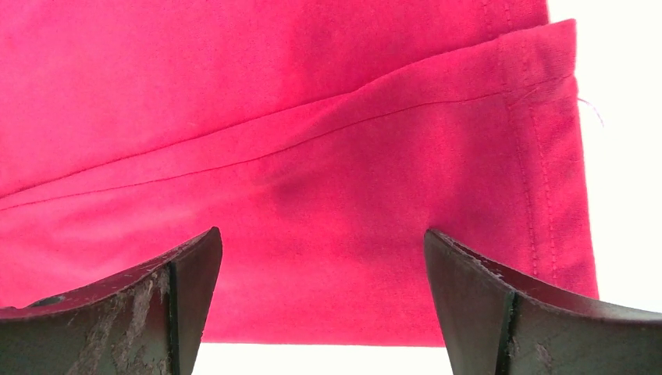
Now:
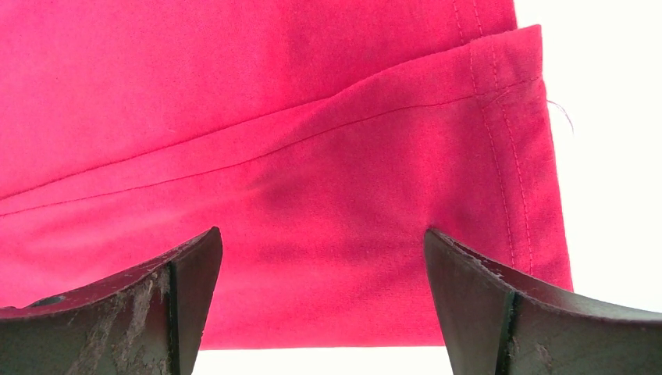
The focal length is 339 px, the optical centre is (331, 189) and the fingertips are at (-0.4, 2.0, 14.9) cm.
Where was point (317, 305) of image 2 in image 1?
[332, 303]
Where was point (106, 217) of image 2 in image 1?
[128, 208]
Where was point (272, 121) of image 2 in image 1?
[292, 116]
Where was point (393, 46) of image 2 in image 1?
[418, 41]
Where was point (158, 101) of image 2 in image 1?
[179, 95]
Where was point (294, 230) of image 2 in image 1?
[310, 225]
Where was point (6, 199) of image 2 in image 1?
[32, 188]
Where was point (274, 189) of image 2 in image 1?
[292, 183]
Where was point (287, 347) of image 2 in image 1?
[307, 344]
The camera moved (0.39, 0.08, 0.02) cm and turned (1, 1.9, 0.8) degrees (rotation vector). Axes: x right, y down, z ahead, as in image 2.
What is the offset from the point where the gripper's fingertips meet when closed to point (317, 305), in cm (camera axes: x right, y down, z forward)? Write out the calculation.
Same point in image 1: (332, 303)
Lens distortion: small
With the camera's turn undone = (332, 303) rotated by (-1, -1.9, -0.8) degrees = (322, 310)
Shift in x = 322 − 317 = 5 px, too small to triangulate
Estimated depth ≈ 17.5 cm
Right of the camera = (x − centre x) × depth / focal length = (317 − 331) × 17.5 / 339 = -0.7 cm
Down from the camera = (y − centre y) × depth / focal length = (305 − 189) × 17.5 / 339 = 6.0 cm
Offset = (right, down, depth) − fingertips = (-0.7, 6.0, 17.5) − (-0.4, 2.0, 14.9) = (-0.3, 4.0, 2.6) cm
Is that point where the fingertips would close? no
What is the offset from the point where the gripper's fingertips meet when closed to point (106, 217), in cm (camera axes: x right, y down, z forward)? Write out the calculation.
Same point in image 1: (128, 208)
Lens distortion: small
With the camera's turn undone = (128, 208) rotated by (-1, -1.9, -0.8) degrees = (112, 217)
Shift in x = 112 − 106 = 6 px, too small to triangulate
Estimated depth ≈ 20.2 cm
Right of the camera ≈ -13.6 cm
Down from the camera ≈ 1.7 cm
Offset = (right, down, depth) − fingertips = (-13.6, 1.7, 20.2) − (-0.4, 2.0, 14.9) = (-13.2, -0.3, 5.3) cm
Is that point where the fingertips would close? no
